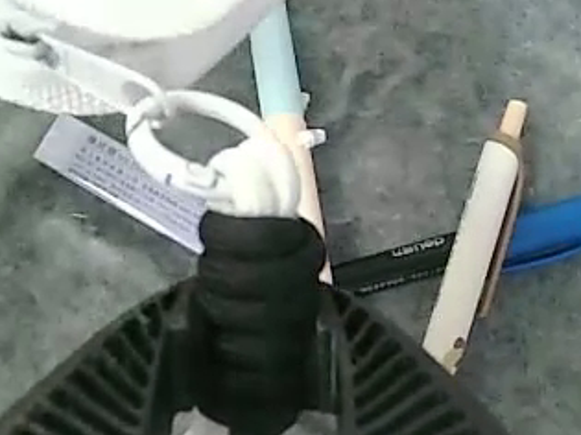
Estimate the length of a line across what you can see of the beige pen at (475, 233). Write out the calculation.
True size ≈ 1.4 cm
Opposite edges: (459, 228), (506, 243)
Size in the image = sqrt((506 - 459)^2 + (243 - 228)^2) = 49 px
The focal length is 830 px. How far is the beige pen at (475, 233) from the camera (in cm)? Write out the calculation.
Depth = focal length * true size / size in the image = 830 * 1.4 / 49 = 23.7 cm
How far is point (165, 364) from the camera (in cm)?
11.2
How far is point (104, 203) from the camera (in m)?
0.244
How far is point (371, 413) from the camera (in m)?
0.101
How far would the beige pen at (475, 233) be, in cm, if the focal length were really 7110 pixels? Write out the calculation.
Depth = focal length * true size / size in the image = 7110 * 1.4 / 49 = 203.1 cm
